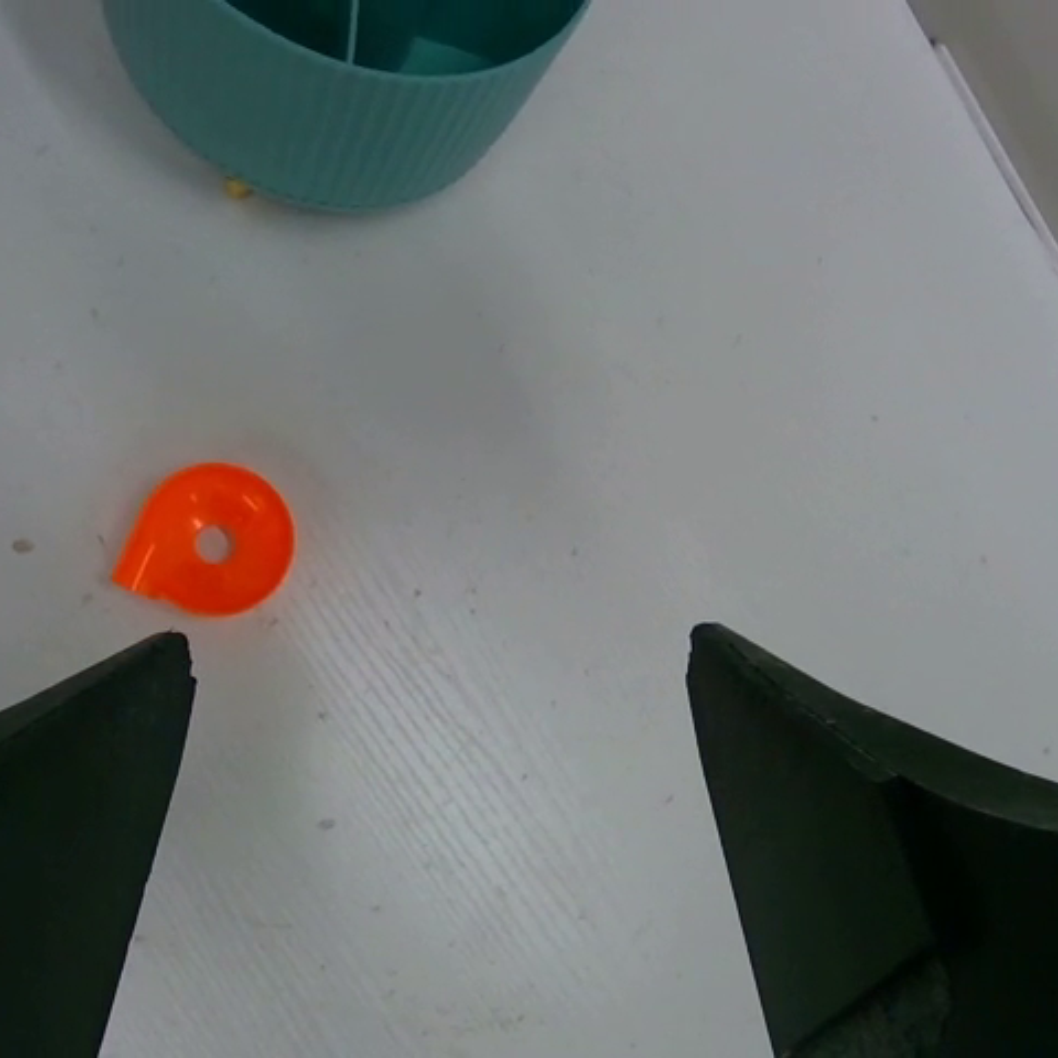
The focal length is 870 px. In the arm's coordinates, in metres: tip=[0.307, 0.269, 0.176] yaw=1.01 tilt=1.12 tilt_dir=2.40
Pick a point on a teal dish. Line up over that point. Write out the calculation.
Teal dish: at (336, 104)
Going straight down, the gripper lands at: (293, 686)
Error right in the image: about -0.010 m (as if seen from straight overhead; perspective puts the point's pixel right of the landing spot)
Error up in the image: about 0.151 m
Image right, in the arm's axes = (cos(yaw), sin(yaw)) = (cos(1.01), sin(1.01)) = (0.532, 0.847)
Image up, in the arm's axes = (-sin(yaw), cos(yaw)) = (-0.847, 0.532)
Move = error right * image right + error up * image up = -0.010 * (0.532, 0.847) + 0.151 * (-0.847, 0.532) = (-0.133, 0.072) m
New position = tip + move = (0.307, 0.269) + (-0.133, 0.072) = (0.174, 0.341) m
Distance to move = sqrt((-0.133)^2 + 0.072^2) = 0.151 m
Already lined up (within 0.02 m)? 0.151 >= 0.02, so no
